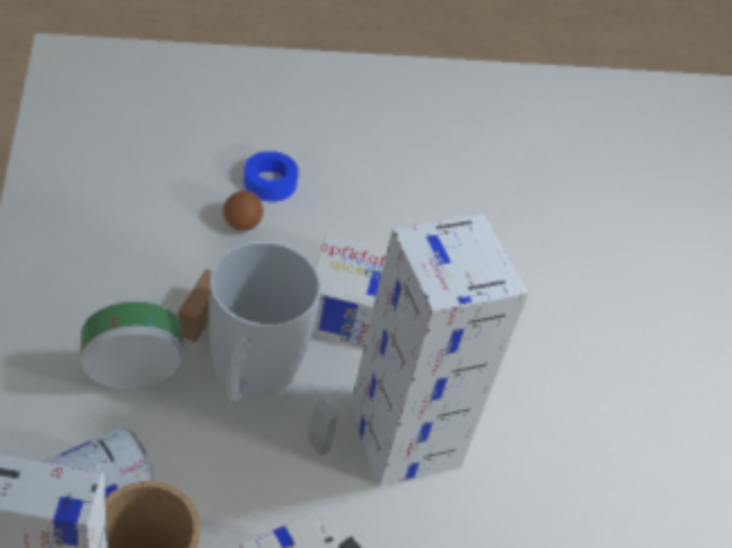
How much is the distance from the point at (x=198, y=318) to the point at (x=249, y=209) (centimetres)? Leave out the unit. 14
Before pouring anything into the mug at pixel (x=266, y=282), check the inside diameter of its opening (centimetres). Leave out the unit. 9
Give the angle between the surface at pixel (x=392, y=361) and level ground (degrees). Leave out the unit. 90
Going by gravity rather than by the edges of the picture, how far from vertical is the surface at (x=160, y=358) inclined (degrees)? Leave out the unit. 0
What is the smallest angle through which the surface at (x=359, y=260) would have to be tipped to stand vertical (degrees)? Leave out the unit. 90
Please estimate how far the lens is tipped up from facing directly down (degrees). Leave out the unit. 42
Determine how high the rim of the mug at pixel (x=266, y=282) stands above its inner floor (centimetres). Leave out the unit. 11
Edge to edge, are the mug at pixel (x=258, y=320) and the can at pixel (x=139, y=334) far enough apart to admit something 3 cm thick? No.
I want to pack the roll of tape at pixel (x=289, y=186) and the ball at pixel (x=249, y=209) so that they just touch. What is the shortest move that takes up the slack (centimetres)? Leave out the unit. 2
